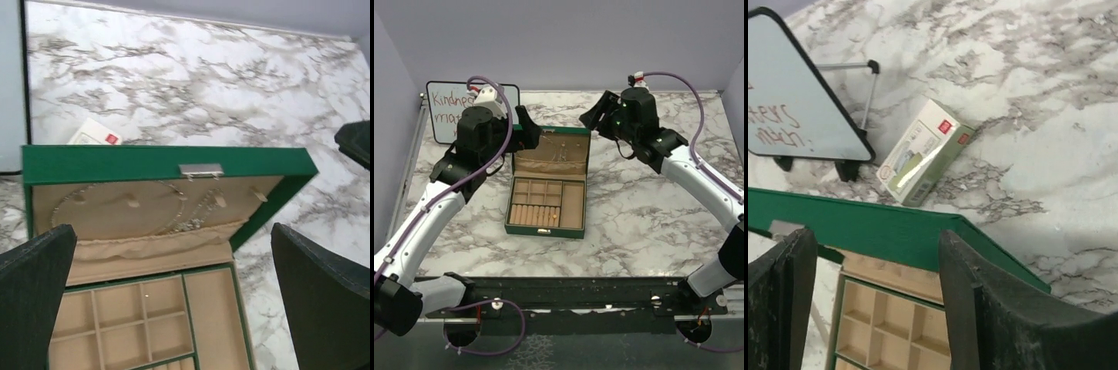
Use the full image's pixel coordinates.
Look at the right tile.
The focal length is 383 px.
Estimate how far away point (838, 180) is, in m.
0.543
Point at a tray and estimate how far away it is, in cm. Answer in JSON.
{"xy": [888, 323], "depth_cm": 40.6}
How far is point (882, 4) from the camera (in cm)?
53.6
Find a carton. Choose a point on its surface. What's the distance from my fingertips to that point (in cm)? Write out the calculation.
Where the fingertips would meet: pixel (875, 237), depth ≈ 14.9 cm
Carton: pixel (926, 150), depth ≈ 41.4 cm
Forward = object depth - fingertip depth = 41.4 - 14.9 = 26.5 cm
Right of the fingertips ≈ 4.5 cm
Down from the fingertips ≈ -6.1 cm
Total distance = √(forward² + right² + down²) = √(26.5² + 4.5² + (-6.1)²) = 27.6 cm
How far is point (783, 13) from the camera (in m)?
0.684
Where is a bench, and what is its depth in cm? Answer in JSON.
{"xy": [1085, 55], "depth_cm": 35.7}
